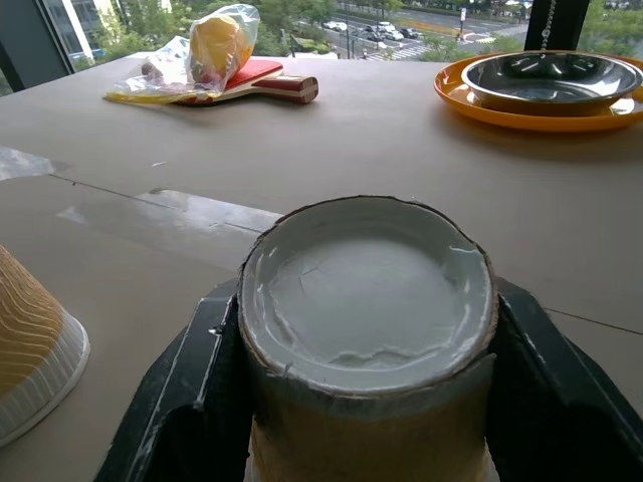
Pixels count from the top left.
Question: Estimate the true distance between point x=370, y=285 and point x=438, y=339. Tell me briefly.
Answer: ~17 mm

Question: Identify the one closer to the camera: point x=94, y=288 or point x=52, y=144. Tell me briefly.
Answer: Point x=94, y=288 is nearer.

Question: distance from camera to point x=59, y=206? Tell me briefly.
Answer: Looks like 303 mm.

Question: I'd like the distance from the camera to point x=370, y=285. Tell me briefly.
Answer: Roughly 79 mm.

Question: Measure the straight-line distance from point x=94, y=288 to point x=414, y=91. Tell me briefly.
Answer: About 357 mm.

Question: From this vantage point, how far off is point x=438, y=339? Tell me briefly.
Answer: It's about 68 mm away.

Question: From the viewpoint of this shot, is point x=414, y=91 under 200 mm away? (Y/N)
Answer: N.

